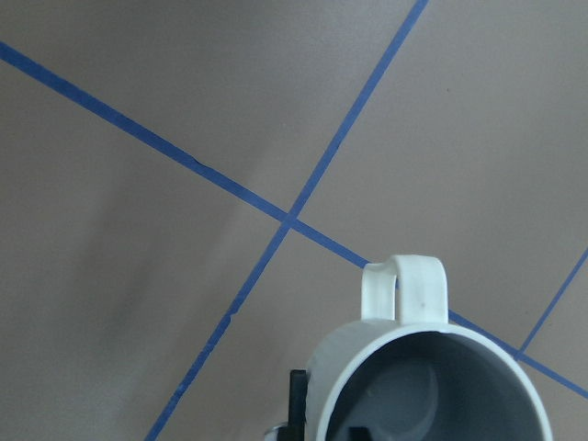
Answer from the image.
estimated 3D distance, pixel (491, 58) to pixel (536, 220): 20.1 cm
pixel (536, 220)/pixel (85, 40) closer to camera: Pixel (85, 40)
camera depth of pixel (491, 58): 41.6 cm
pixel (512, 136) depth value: 45.3 cm
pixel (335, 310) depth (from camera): 43.4 cm
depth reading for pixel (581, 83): 46.7 cm
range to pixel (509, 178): 46.8 cm
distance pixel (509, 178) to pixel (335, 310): 24.0 cm
